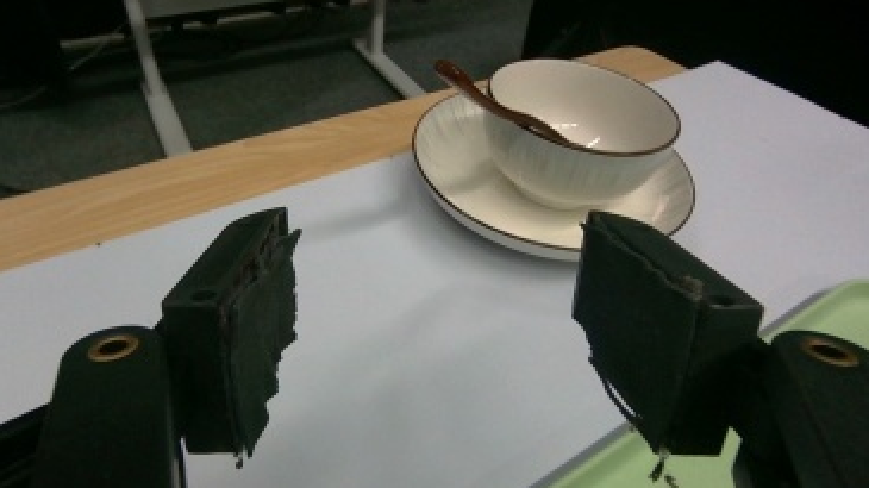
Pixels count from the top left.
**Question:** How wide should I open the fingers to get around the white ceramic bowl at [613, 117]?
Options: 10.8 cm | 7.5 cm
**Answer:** 10.8 cm

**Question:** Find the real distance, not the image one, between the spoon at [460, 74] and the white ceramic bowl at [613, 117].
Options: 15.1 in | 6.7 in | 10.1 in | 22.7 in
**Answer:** 6.7 in

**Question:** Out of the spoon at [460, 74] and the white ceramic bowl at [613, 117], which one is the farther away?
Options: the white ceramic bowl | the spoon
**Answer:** the white ceramic bowl

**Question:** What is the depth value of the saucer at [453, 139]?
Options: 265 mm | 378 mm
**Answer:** 378 mm

